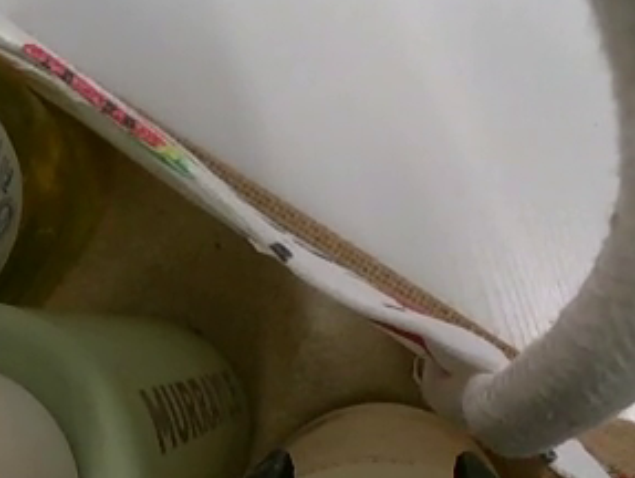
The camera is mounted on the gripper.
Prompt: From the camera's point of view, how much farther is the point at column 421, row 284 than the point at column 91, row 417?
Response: 4.5 inches.

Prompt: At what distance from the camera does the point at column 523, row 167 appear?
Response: 10.6 inches.

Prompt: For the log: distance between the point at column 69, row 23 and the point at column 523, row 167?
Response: 5.8 inches.

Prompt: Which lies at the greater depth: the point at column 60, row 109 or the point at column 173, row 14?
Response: The point at column 173, row 14.

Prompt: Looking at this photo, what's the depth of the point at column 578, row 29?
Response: 10.7 inches.

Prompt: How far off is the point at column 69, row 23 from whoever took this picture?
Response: 11.2 inches.

